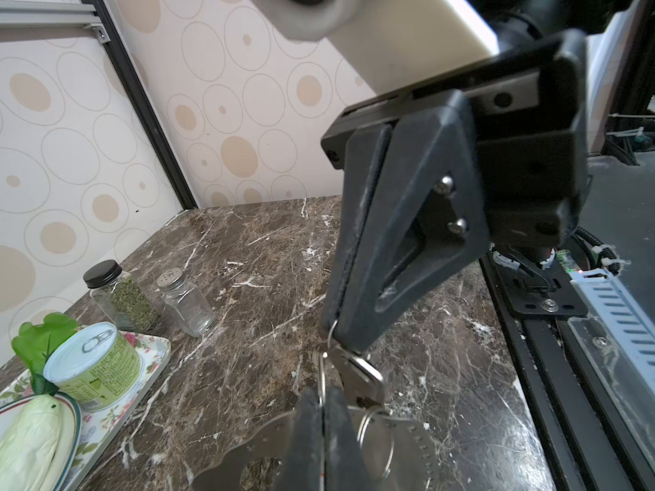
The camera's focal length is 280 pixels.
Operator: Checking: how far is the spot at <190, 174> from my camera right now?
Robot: approximately 79.2 centimeters
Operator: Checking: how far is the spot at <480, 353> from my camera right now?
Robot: approximately 29.4 centimeters
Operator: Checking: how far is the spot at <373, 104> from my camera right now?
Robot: approximately 12.9 centimeters
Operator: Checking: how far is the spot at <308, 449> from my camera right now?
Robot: approximately 6.7 centimeters
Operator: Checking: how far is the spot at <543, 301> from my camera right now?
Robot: approximately 31.6 centimeters
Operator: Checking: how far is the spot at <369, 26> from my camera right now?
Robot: approximately 9.6 centimeters
